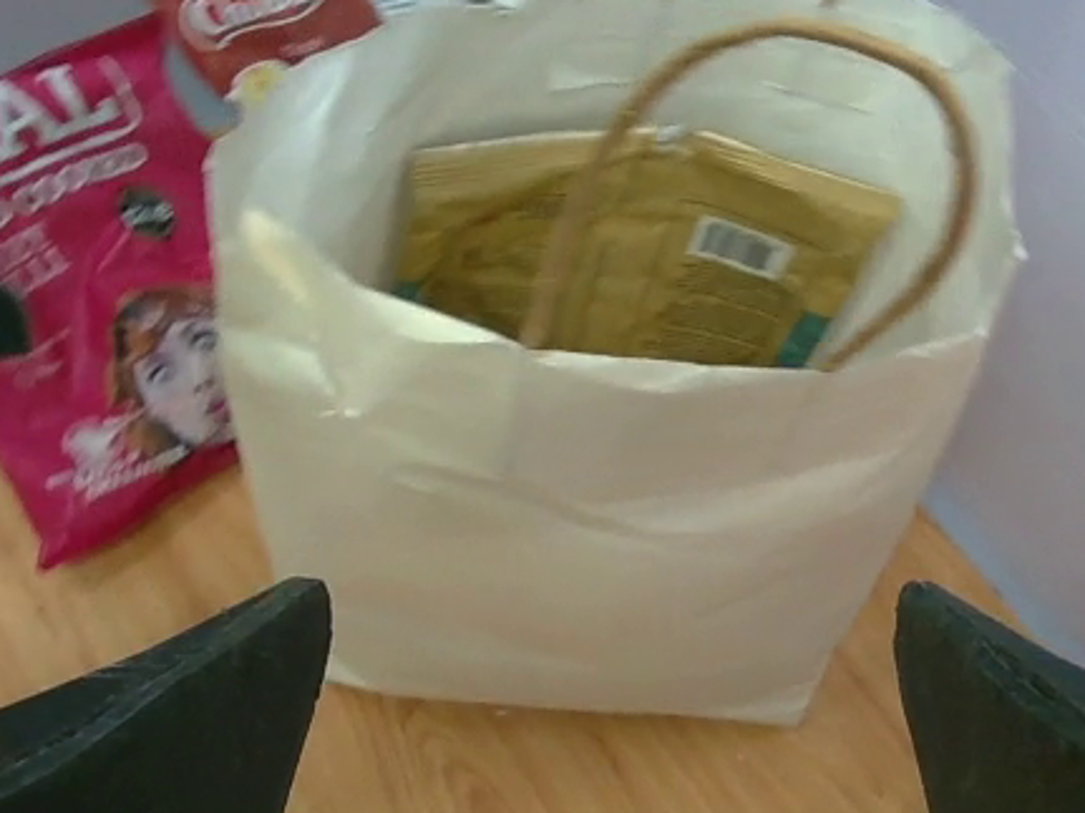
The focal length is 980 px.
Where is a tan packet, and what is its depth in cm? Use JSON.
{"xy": [726, 250], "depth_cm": 44.6}
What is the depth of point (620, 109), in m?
0.38
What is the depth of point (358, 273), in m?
0.34
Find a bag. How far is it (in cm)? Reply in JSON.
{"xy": [575, 532], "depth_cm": 30.0}
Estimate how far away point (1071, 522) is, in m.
0.55
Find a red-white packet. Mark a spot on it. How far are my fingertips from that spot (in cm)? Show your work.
Where the fingertips would meet: at (607, 606), depth ~ 14.9 cm
Red-white packet: at (106, 421), depth ~ 48.0 cm
Ahead = object depth - fingertip depth = 48.0 - 14.9 = 33.1 cm
Right of the fingertips ~ -26.2 cm
Down from the fingertips ~ -4.7 cm
Total distance = sqrt(ahead**2 + right**2 + down**2) = sqrt(33.1**2 + (-26.2)**2 + (-4.7)**2) = 42.5 cm
